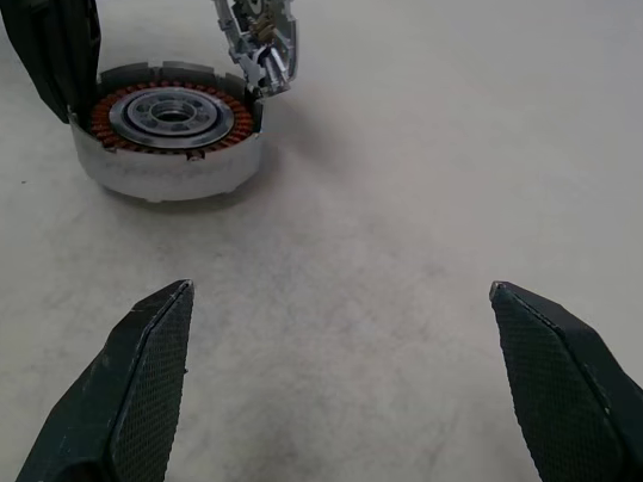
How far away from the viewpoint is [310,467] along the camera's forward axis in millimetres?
137

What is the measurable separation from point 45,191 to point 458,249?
0.179 metres

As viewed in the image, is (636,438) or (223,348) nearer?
(636,438)

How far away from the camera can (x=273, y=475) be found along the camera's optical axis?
0.133 m

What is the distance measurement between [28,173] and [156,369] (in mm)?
160

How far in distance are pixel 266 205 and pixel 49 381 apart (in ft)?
0.357

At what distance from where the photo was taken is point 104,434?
6.1 centimetres

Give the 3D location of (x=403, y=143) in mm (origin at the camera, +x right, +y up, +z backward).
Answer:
(46, 54, -264)

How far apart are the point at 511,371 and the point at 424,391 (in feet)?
0.223

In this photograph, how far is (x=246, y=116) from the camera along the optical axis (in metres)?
0.216

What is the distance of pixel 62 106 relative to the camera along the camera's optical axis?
7.19 inches

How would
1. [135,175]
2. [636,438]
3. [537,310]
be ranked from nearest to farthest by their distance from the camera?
1. [636,438]
2. [537,310]
3. [135,175]

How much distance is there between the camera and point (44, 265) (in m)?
0.165

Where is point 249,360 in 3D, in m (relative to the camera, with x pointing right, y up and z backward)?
(-0.024, -0.040, -0.156)

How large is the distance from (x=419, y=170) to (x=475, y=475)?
15.0cm

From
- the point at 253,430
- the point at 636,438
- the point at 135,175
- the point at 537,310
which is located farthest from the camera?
the point at 135,175

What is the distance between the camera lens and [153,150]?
0.182 meters

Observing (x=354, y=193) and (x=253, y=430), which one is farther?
(x=354, y=193)

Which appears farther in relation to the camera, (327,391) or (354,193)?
(354,193)

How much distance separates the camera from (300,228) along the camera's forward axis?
0.203 metres

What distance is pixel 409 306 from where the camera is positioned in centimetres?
18.6

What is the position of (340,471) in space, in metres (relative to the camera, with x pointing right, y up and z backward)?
(0.005, -0.067, -0.138)

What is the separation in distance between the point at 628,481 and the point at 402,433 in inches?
3.60
